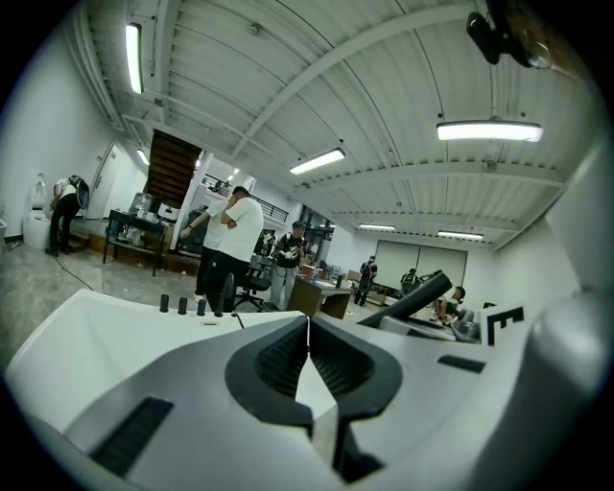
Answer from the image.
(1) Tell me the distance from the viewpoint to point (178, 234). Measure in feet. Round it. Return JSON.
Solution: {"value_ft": 8}
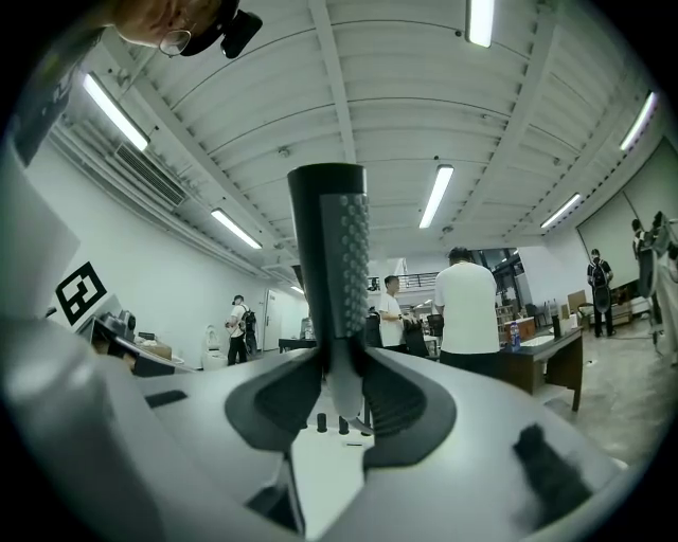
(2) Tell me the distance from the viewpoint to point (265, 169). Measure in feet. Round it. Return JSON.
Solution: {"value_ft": 6}
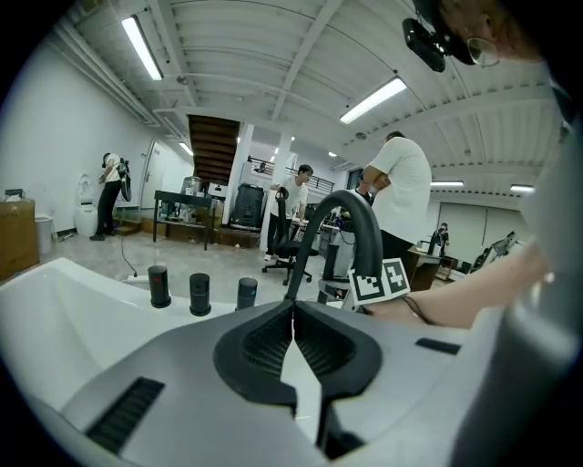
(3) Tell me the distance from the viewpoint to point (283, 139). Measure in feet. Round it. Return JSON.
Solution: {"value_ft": 9}
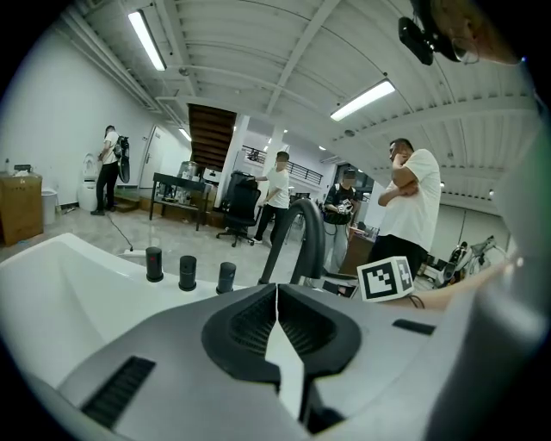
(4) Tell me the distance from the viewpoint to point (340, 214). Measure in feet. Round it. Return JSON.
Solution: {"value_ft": 5}
